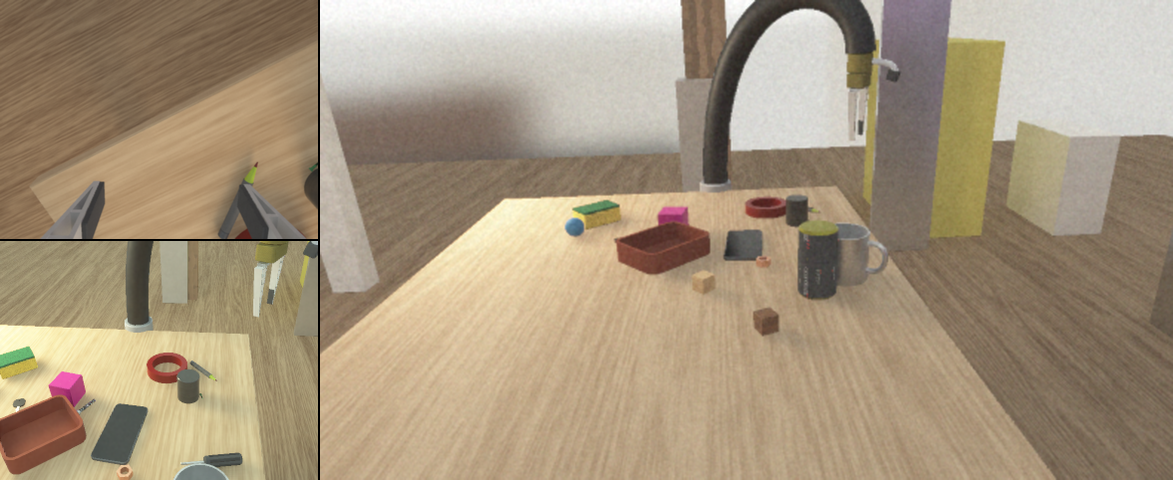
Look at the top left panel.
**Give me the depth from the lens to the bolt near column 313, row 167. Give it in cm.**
32.2 cm from the camera.

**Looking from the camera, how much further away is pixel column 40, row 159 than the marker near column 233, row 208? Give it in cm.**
Something like 81.4 cm.

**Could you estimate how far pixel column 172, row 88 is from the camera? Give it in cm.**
Somewhere near 106.1 cm.

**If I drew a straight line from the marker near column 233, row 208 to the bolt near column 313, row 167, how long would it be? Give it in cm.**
approx 9.9 cm

